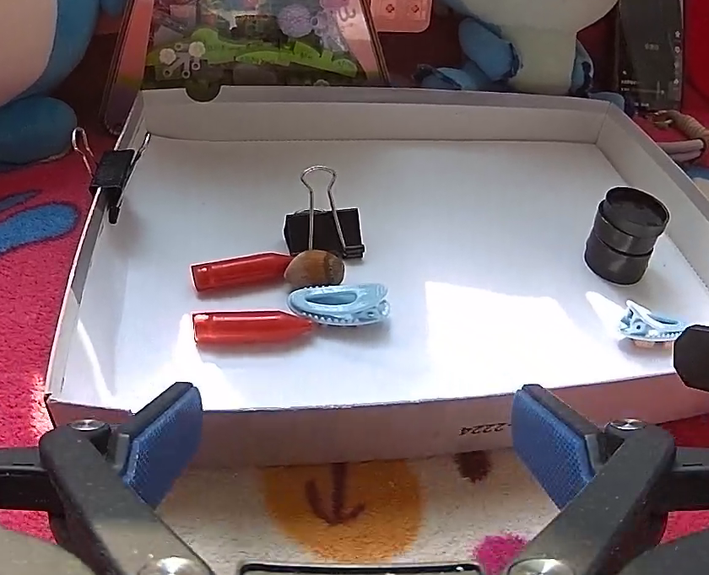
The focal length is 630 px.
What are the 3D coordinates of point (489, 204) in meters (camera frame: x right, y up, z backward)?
(0.072, 0.044, -0.328)

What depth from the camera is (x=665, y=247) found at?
1.033 feet

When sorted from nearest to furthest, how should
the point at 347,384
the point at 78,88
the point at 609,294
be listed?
the point at 347,384 < the point at 609,294 < the point at 78,88

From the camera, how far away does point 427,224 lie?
0.31m

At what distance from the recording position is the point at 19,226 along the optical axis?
0.907 feet

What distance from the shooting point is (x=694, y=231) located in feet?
1.00

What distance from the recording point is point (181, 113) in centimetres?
34.2

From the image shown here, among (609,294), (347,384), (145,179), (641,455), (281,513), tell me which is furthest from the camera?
(145,179)

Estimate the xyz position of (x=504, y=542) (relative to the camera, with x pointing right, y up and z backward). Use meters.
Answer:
(0.047, -0.082, -0.187)

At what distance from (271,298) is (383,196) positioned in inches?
3.91

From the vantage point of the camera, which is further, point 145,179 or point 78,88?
point 78,88

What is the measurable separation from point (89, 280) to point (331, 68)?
0.20 metres

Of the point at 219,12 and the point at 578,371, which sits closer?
the point at 578,371

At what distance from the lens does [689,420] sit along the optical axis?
0.23 metres

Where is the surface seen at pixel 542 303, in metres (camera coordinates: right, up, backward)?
(0.084, -0.008, -0.273)

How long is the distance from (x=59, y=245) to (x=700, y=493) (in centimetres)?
27.1

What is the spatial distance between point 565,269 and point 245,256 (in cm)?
15.1

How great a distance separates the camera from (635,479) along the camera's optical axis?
8.2 cm

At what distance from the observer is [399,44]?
1.243 feet

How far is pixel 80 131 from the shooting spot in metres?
0.35

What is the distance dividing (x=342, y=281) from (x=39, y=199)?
167 mm

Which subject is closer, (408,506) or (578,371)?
(408,506)

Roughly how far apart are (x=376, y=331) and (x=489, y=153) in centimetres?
16.9
